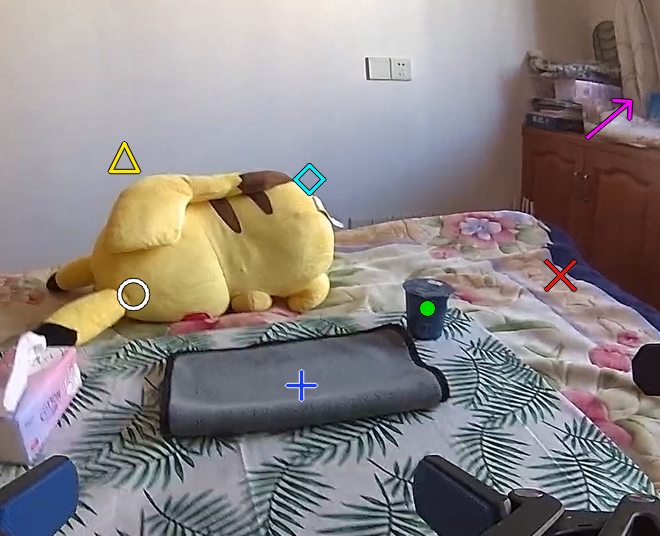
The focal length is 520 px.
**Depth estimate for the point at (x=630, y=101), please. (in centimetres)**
156.7

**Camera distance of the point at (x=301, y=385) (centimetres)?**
51.4

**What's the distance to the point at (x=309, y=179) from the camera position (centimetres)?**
176.2

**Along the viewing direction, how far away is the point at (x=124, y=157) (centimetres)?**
158.0

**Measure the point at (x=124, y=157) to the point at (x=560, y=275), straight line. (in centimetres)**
132.5

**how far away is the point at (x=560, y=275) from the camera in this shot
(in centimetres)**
94.9

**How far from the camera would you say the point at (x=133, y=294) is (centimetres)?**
69.3

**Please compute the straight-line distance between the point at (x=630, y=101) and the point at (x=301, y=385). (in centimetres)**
169.3

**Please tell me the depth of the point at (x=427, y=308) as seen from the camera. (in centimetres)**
63.5

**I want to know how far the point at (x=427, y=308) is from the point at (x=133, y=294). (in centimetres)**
39.8

